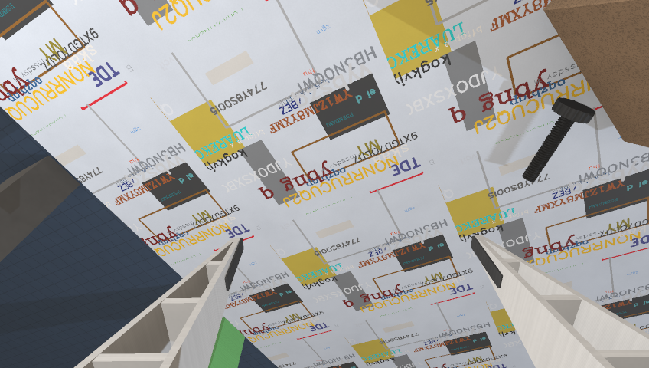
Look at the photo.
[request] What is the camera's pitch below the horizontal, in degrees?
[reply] ~55°
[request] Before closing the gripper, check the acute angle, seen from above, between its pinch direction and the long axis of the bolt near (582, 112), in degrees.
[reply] ~77°
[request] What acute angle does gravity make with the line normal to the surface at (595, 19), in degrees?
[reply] ~70°
